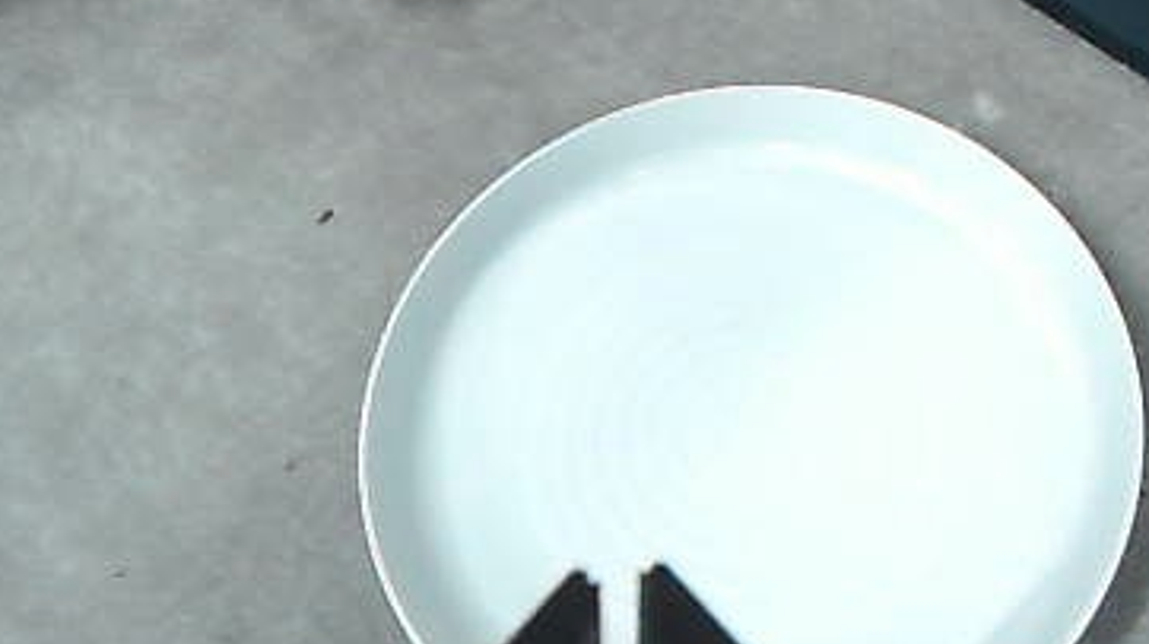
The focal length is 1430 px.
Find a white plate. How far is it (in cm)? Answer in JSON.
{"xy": [772, 341], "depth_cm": 36.4}
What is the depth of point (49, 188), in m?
0.439
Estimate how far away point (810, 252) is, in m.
0.374
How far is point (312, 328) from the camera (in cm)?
39.6
